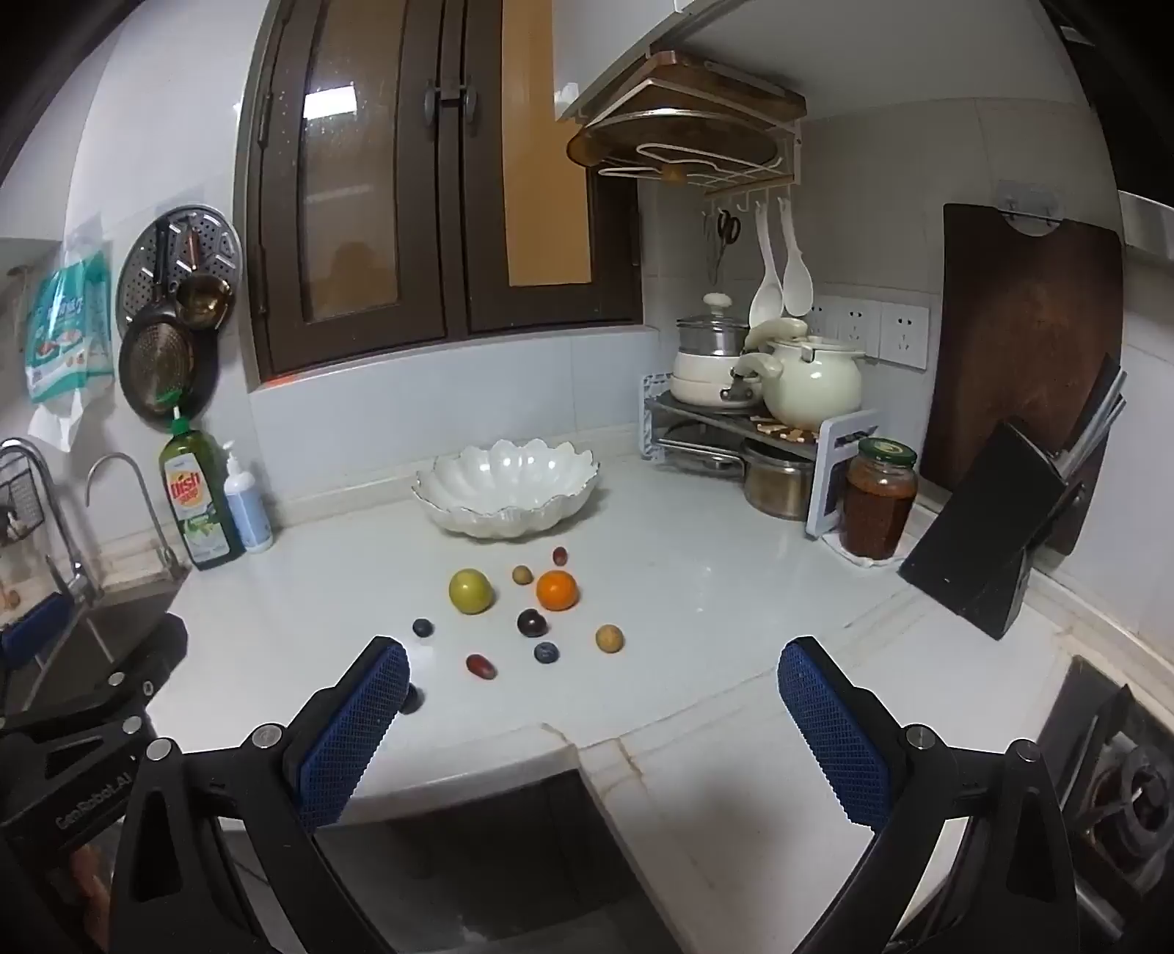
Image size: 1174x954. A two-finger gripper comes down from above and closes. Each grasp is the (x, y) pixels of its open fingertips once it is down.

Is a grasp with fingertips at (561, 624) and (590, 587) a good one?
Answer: No

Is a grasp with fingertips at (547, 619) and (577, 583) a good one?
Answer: Yes

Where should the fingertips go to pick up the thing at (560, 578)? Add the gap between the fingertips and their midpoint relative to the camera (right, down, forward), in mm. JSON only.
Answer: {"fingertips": [[525, 590], [594, 604]], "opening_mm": 84, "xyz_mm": [-38, 101, 490]}

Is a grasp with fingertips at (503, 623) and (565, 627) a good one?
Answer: Yes

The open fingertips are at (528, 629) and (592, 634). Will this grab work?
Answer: No

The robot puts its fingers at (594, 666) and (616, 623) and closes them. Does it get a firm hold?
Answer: Yes

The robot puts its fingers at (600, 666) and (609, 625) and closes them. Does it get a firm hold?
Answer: Yes

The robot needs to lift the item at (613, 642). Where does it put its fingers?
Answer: [[586, 645], [632, 644]]

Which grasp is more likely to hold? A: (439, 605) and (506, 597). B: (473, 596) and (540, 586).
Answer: A

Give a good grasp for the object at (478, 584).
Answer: [[444, 602], [500, 597]]

